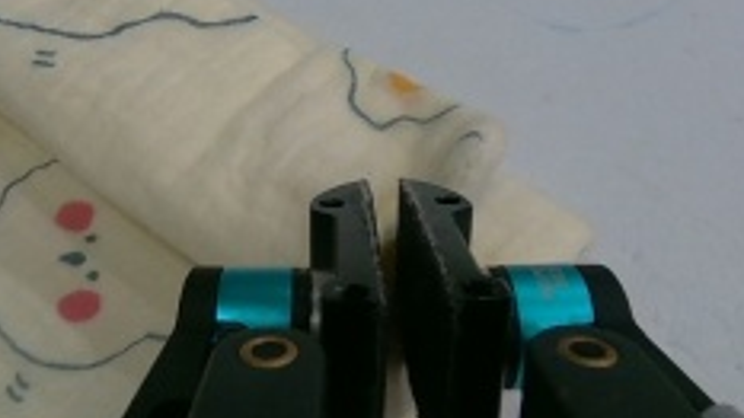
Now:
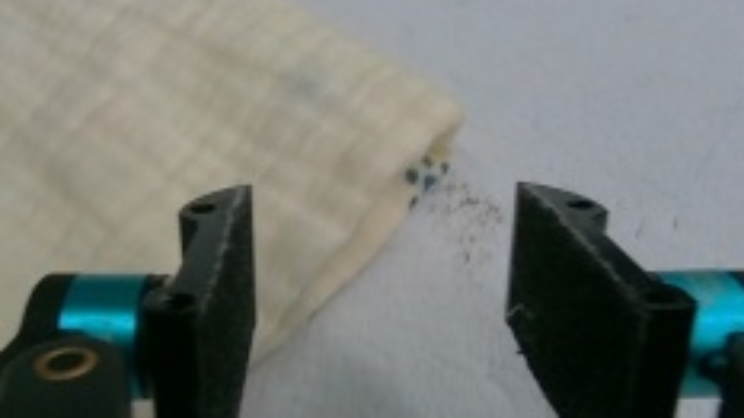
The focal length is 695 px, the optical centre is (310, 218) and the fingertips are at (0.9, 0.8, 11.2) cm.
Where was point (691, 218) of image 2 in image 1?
out of view
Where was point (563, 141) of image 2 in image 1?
[673, 283]
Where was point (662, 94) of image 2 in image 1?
out of view
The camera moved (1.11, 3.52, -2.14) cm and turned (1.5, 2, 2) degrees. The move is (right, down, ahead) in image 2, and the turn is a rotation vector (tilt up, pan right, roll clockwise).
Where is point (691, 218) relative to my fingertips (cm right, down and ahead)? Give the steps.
In image 1: out of view, so can't triangulate
Estimated depth ~ 16.6 cm
Right of the camera = (x - centre x) * depth / focal length = (691 - 310) * 16.6 / 695 = 9.1 cm
Down from the camera = (y - centre y) * depth / focal length = (218 - 218) * 16.6 / 695 = 0.0 cm
From the fingertips = (right, down, depth) - fingertips = (9.1, 0.0, 16.6) - (0.9, 0.8, 11.2) = (8.2, -0.8, 5.4) cm
Is that point where the fingertips would close? no
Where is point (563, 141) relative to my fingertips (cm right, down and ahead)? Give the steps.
In image 1: (673, 283)
Lens distortion: small
Corrected for the turn = (673, 283) rotated by (-1.5, -2, -2) degrees = (646, 288)
Parallax in y = 288 - 141 = 147 px
Pixels from centre = 288 - 218 = 70 px
Depth = (focal length * move down - pixels from centre * move ahead) / parallax = (695 * 3.52 - 70 * (-2.14)) / 147 = (2446.4 - (-149.8)) / 147 = 2596.2 / 147 = 17.7 cm
Right of the camera = (x - centre x) * depth / focal length = (563 - 310) * 17.7 / 695 = 6.4 cm
Down from the camera = (y - centre y) * depth / focal length = (141 - 218) * 17.7 / 695 = -2.0 cm
From the fingertips = (right, down, depth) - fingertips = (6.4, -2.0, 17.7) - (0.9, 0.8, 11.2) = (5.5, -2.8, 6.5) cm
Is that point where the fingertips would close? no
